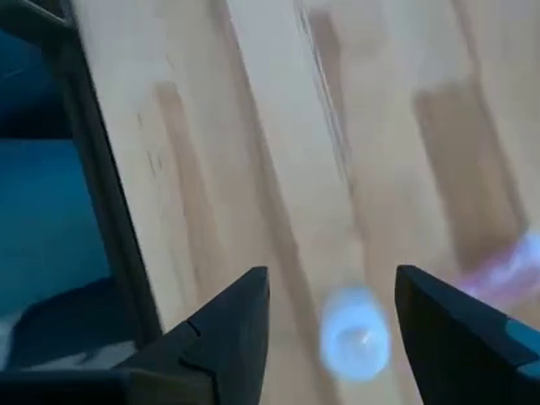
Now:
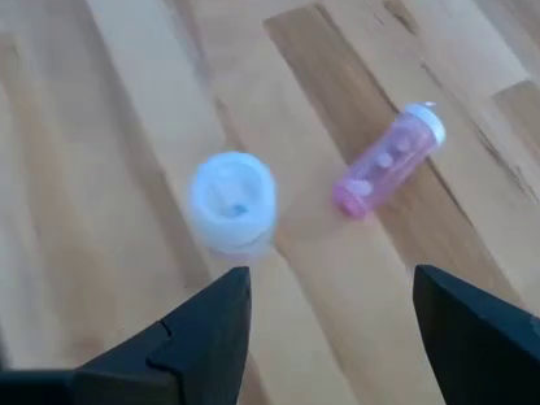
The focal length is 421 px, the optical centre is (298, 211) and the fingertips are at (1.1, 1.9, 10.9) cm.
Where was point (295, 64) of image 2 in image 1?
[431, 147]
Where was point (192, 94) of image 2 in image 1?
[329, 168]
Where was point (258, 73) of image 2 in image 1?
[393, 152]
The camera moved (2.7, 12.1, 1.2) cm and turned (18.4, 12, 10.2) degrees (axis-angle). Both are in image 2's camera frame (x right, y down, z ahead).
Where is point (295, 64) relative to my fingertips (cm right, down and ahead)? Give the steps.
Match in image 1: (431, 147)
Lens distortion: small
With the camera's turn undone = (431, 147) rotated by (-18.4, -12, -10.2) degrees = (337, 269)
Disparity in y = 269 - 64 = 205 px
Pixels from centre = 269 - 211 = 58 px
Depth = (focal length * move down - pixels from centre * move ahead) / disparity = (421 * 12.1 - 58 * 1.2) / 205 = (5094.1 - 69.6) / 205 = 5024.5 / 205 = 24.5 cm
Right of the camera = (x - centre x) * depth / focal length = (295 - 298) * 24.5 / 421 = -0.2 cm
Down from the camera = (y - centre y) * depth / focal length = (64 - 211) * 24.5 / 421 = -8.6 cm
Offset = (right, down, depth) - fingertips = (-0.2, -8.6, 24.5) - (1.1, 1.9, 10.9) = (-1.3, -10.5, 13.6) cm
Between the fingers? no
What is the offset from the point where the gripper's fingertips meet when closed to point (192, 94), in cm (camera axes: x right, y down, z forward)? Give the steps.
Match in image 1: (329, 168)
Lens distortion: small
With the camera's turn undone = (329, 168) rotated by (-18.4, -12, -10.2) degrees = (244, 308)
Disparity in y = 308 - 94 = 214 px
Pixels from centre = 308 - 211 = 97 px
Depth = (focal length * move down - pixels from centre * move ahead) / disparity = (421 * 12.1 - 97 * 1.2) / 214 = (5094.1 - 116.4) / 214 = 4977.7 / 214 = 23.3 cm
Right of the camera = (x - centre x) * depth / focal length = (192 - 298) * 23.3 / 421 = -5.9 cm
Down from the camera = (y - centre y) * depth / focal length = (94 - 211) * 23.3 / 421 = -6.5 cm
Offset = (right, down, depth) - fingertips = (-5.9, -6.5, 23.3) - (1.1, 1.9, 10.9) = (-7.0, -8.4, 12.4) cm
Between the fingers? no
